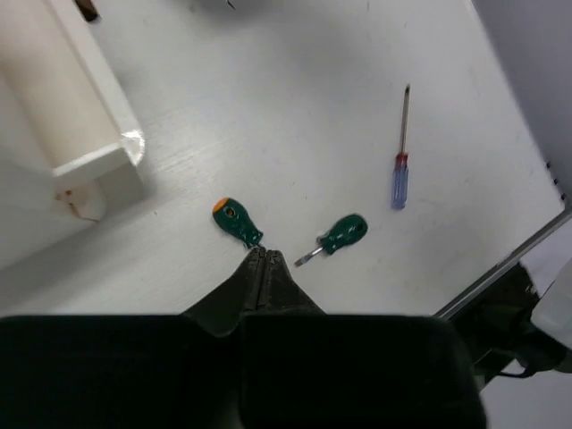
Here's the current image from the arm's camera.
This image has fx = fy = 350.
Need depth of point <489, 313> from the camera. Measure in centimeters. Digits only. 46.3
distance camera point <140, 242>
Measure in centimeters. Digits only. 37.2
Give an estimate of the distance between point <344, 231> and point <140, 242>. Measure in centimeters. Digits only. 22.7
